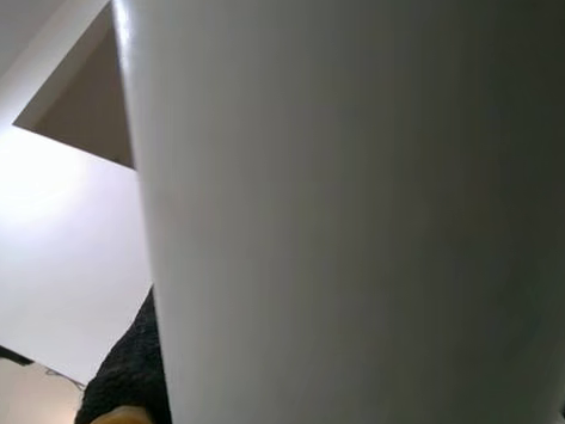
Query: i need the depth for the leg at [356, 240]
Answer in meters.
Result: About 0.049 meters.
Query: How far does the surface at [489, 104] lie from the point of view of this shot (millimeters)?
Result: About 45 millimeters.
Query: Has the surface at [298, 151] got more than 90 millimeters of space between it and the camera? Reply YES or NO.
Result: NO.
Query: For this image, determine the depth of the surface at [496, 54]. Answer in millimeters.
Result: About 43 millimeters.
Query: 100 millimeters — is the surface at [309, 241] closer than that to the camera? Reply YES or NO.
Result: YES.
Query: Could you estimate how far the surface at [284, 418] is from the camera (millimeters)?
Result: About 58 millimeters.
